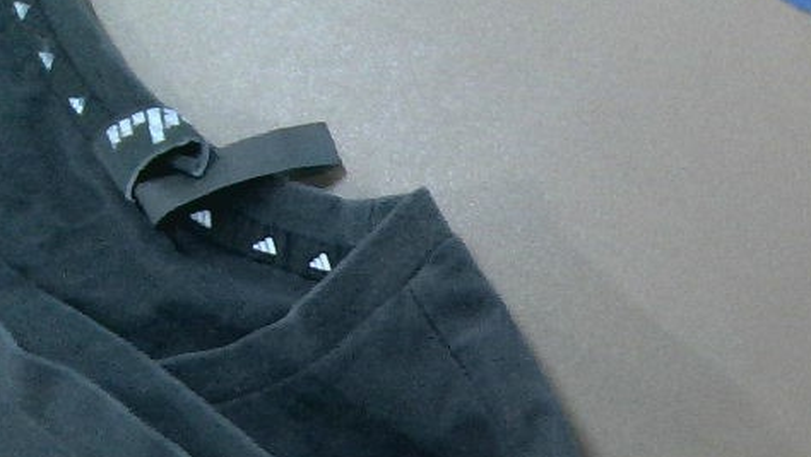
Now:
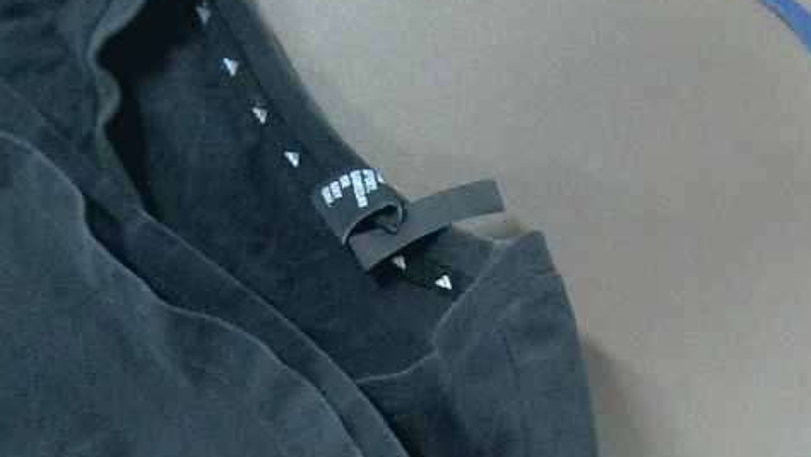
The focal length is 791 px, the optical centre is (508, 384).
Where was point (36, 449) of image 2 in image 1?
out of view
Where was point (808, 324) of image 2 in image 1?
out of view
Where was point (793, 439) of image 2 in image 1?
out of view
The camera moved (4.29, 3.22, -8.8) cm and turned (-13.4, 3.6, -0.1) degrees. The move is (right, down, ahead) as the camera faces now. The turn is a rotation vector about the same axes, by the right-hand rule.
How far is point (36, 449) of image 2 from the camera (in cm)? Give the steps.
Match in image 1: out of view, so can't triangulate
Estimated depth ≈ 27.8 cm
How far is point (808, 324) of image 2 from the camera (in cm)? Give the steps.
Match in image 1: out of view, so can't triangulate
Estimated depth ≈ 27.9 cm
